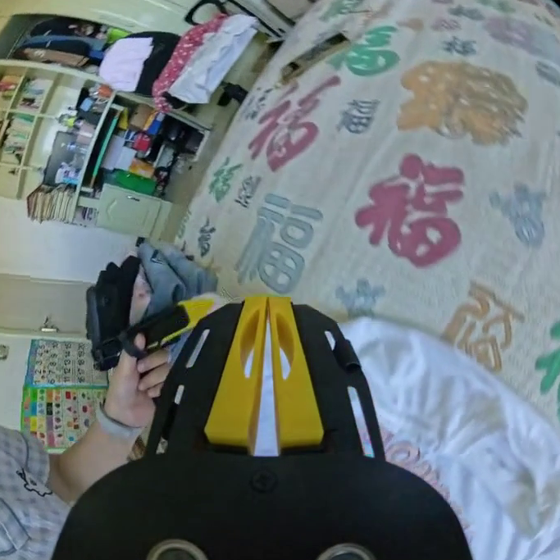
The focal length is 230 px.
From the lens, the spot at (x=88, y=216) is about 2030 millimeters away.
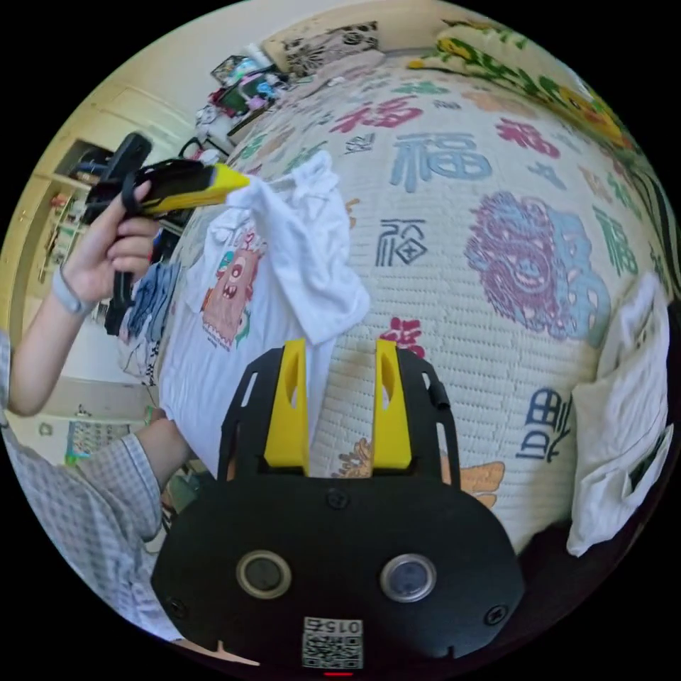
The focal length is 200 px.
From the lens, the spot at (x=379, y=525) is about 39 millimeters away.
